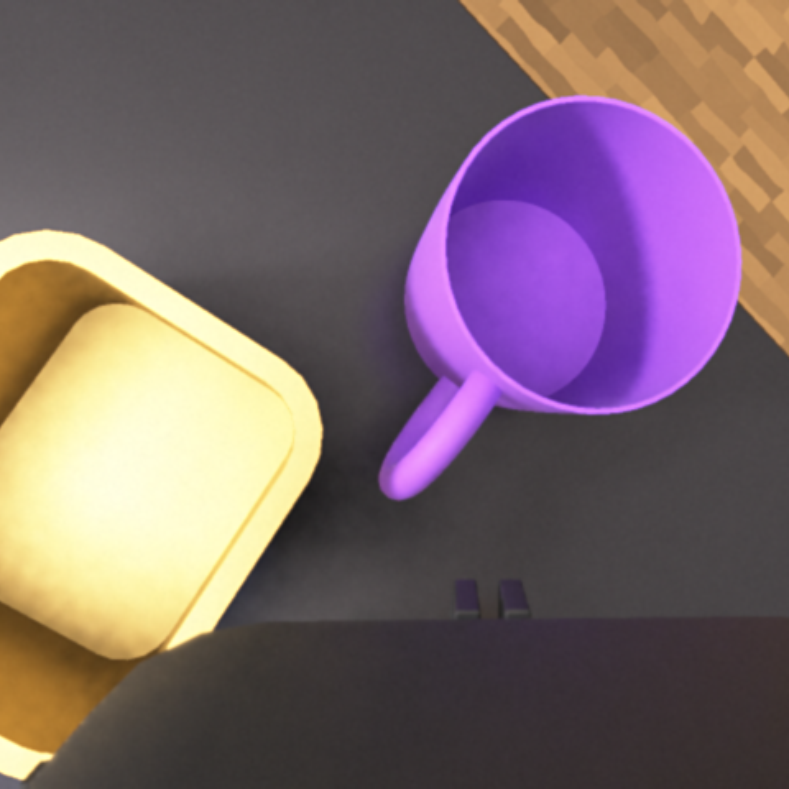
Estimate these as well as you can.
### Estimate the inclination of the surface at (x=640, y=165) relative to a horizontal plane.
89 deg.

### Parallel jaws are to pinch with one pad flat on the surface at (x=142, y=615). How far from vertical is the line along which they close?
0 deg.

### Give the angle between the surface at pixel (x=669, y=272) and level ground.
88 deg.

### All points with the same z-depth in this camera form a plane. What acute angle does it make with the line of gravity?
83 deg.

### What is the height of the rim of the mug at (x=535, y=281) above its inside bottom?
8.3 cm.

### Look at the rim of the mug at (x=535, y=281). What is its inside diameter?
7.8 cm.

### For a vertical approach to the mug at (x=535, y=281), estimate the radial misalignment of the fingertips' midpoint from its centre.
9.0 cm.

